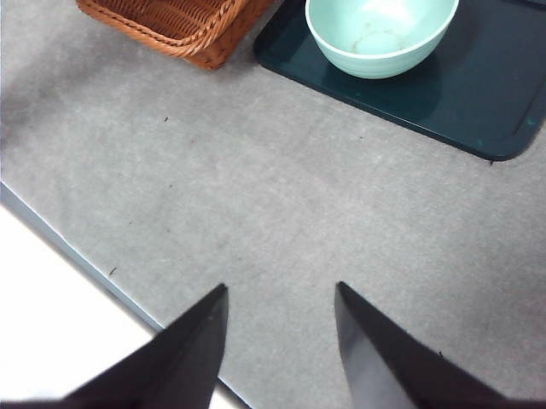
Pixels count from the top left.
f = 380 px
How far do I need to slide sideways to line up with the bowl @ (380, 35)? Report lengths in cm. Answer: 9.4 to the right
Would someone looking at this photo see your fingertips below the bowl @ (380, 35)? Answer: yes
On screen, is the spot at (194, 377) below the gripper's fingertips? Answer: yes
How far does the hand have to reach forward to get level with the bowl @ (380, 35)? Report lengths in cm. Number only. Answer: 29.2
